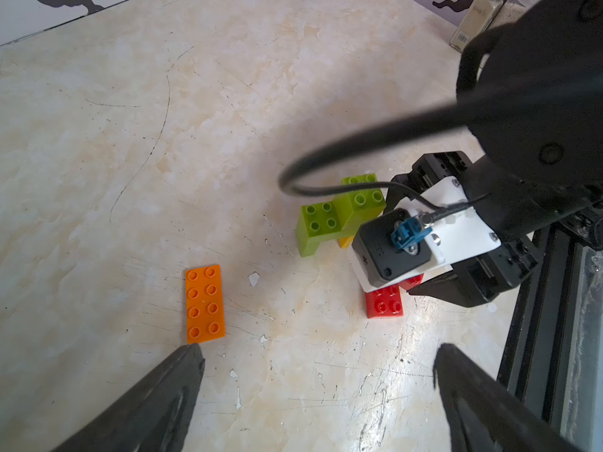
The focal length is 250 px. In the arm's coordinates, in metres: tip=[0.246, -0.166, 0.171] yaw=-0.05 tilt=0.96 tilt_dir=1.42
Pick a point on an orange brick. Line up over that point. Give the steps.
Orange brick: at (204, 292)
Spot straight below the gripper: (289, 357)
Error right in the image ≈ -0.085 m
Error up in the image ≈ 0.052 m
Image right, in the arm's axes = (cos(yaw), sin(yaw)) = (cos(-0.05), sin(-0.05)) = (0.999, -0.050)
Image up, in the arm's axes = (-sin(yaw), cos(yaw)) = (0.050, 0.999)
Move = error right × image right + error up × image up = -0.085 × (0.999, -0.050) + 0.052 × (0.050, 0.999) = (-0.082, 0.056) m
New position = tip + move = (0.246, -0.166) + (-0.082, 0.056) = (0.164, -0.110) m
Length of the move = √((-0.082)² + 0.056²) = 0.099 m
Already lined up (within 0.02 m)? 0.099 ≥ 0.02, so no
